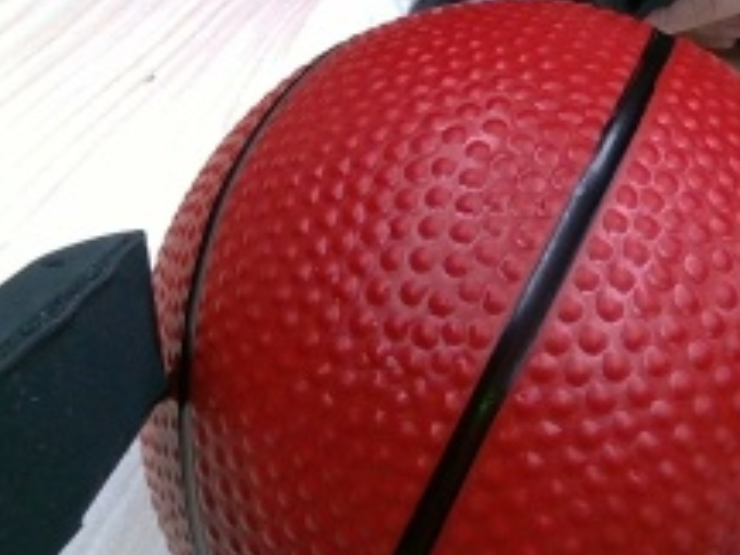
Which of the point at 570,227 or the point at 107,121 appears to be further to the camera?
the point at 107,121

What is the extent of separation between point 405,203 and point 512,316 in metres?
0.017

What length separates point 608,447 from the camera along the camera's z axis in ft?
0.242

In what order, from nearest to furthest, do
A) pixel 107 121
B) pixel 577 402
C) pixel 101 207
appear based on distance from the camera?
pixel 577 402
pixel 101 207
pixel 107 121

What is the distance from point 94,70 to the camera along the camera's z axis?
26.5 centimetres

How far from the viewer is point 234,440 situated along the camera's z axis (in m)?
0.089

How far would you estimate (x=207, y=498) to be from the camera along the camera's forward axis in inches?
3.70

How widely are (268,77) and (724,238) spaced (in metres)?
0.219

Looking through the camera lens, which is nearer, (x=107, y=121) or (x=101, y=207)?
(x=101, y=207)

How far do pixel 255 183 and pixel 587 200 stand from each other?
0.040 metres

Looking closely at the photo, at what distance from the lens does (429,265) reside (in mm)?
79

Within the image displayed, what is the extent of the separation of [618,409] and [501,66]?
0.136ft

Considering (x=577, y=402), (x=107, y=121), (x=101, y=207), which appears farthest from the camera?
(x=107, y=121)

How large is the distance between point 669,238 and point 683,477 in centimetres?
2.5

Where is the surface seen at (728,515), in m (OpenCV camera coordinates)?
(0.038, 0.025, 0.076)

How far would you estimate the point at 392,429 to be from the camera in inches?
3.07

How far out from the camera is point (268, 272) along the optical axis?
0.087 meters

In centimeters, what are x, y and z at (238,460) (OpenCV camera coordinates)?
(-1.5, 2.1, 8.9)

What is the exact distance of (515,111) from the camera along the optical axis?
0.082m

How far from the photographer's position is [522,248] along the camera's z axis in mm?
77

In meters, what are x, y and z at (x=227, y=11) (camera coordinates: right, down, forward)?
(-0.055, -0.104, 0.292)
